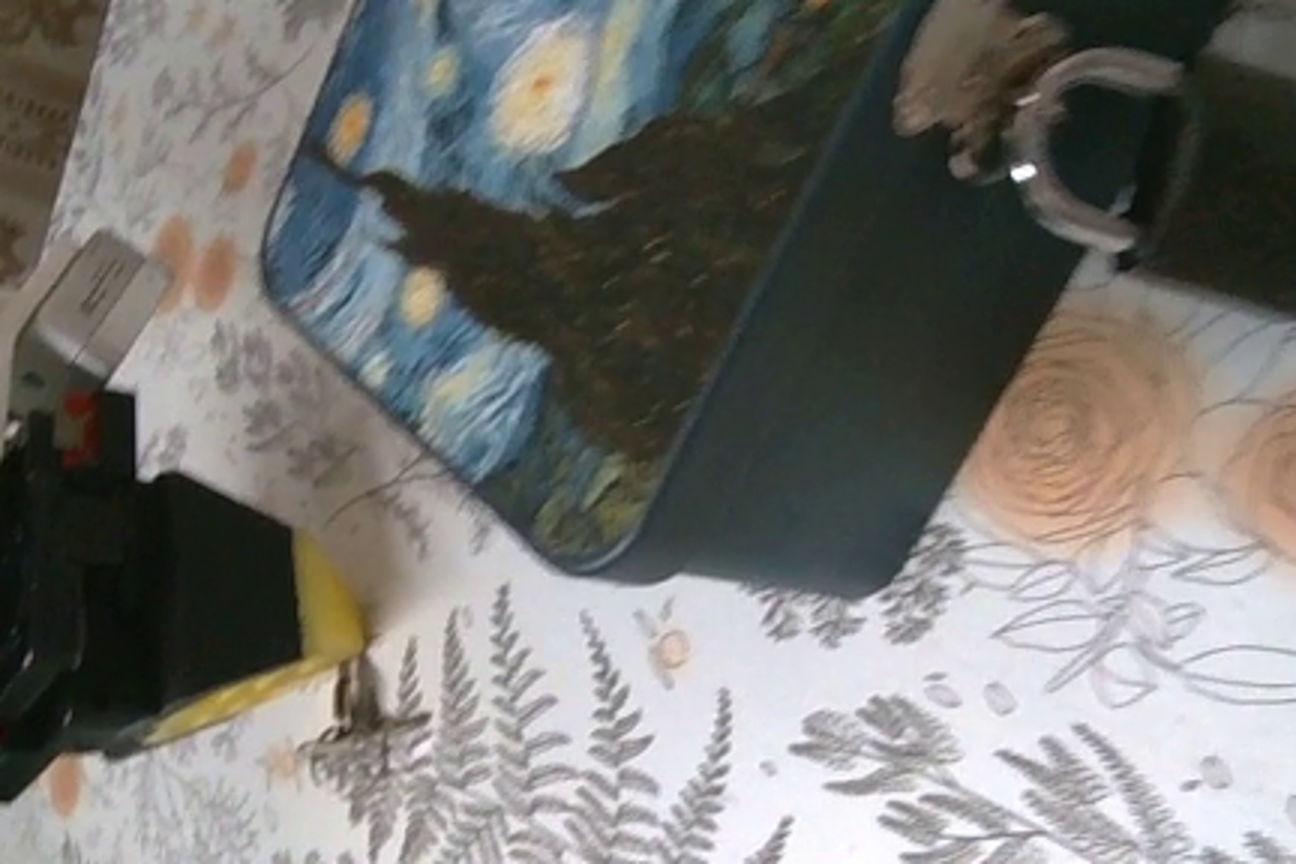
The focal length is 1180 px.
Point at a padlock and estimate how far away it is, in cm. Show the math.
Pixel: (1249, 178)
Edge pixels: (1151, 275), (1215, 59)
Apparent span = sqrt((1215 - 1151)**2 + (275 - 59)**2) = 225 px
Actual span ~ 3.0 cm
Depth = focal length * actual span / apparent span = 1180 * 3.0 / 225 = 15.7 cm
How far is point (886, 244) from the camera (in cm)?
16.0
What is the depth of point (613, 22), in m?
0.177
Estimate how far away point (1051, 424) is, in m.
0.197
